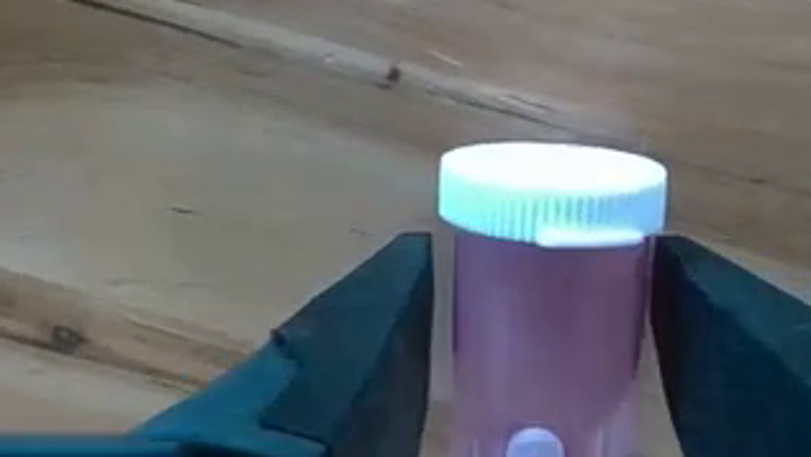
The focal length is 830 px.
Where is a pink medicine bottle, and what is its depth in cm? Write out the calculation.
Pixel: (553, 209)
Opposite edges: (455, 364), (635, 364)
Size in the image = 635 - 455 = 180 px
Real size ≈ 2.2 cm
Distance = focal length * real size / size in the image = 830 * 2.2 / 180 = 10.1 cm
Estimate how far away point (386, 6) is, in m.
0.114
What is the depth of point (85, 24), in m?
0.117
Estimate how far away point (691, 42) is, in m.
0.113
